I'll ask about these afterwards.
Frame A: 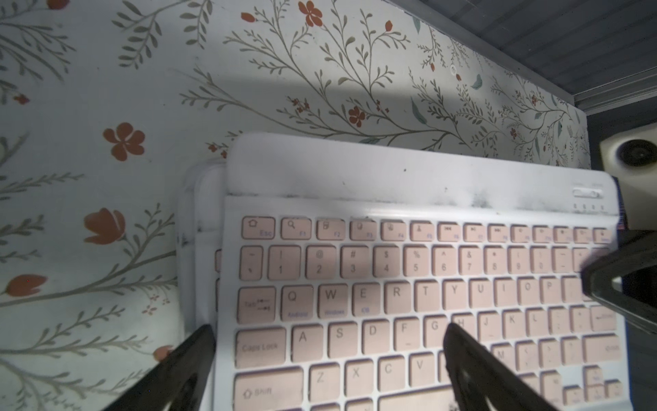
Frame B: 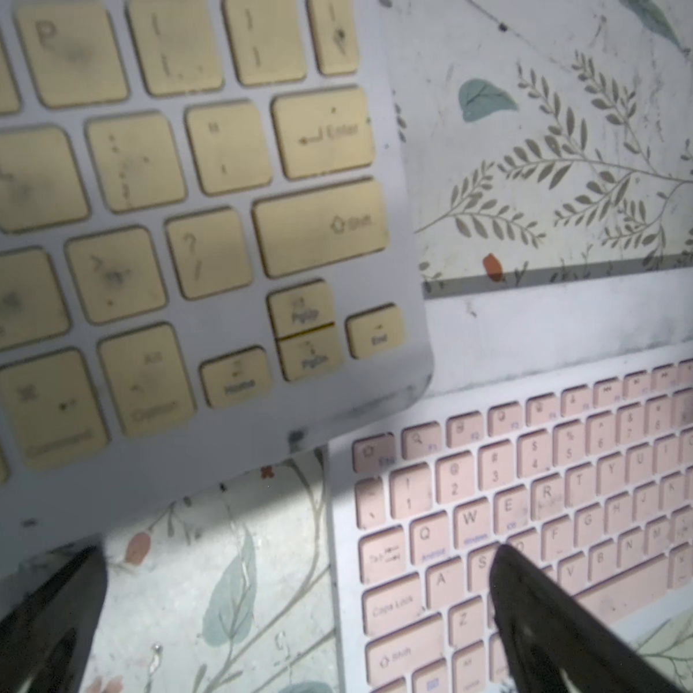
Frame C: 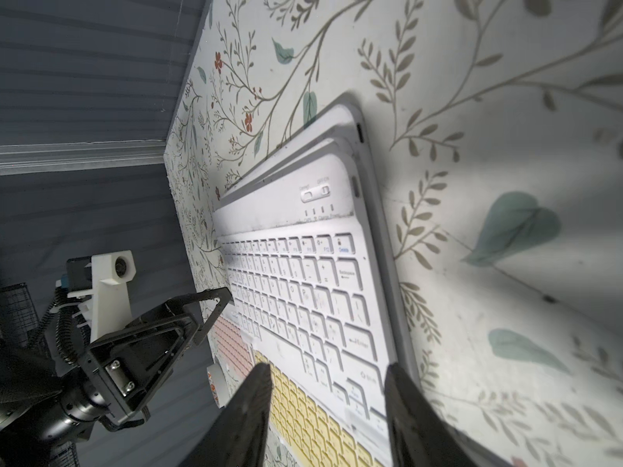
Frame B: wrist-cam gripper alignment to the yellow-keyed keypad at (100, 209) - 34 mm left and 77 mm up
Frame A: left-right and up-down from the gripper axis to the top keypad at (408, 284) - 40 mm right and 3 mm up
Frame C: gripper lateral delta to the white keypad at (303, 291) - 19 mm left
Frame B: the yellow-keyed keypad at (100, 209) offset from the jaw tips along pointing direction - 9 mm
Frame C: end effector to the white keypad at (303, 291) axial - 77 mm
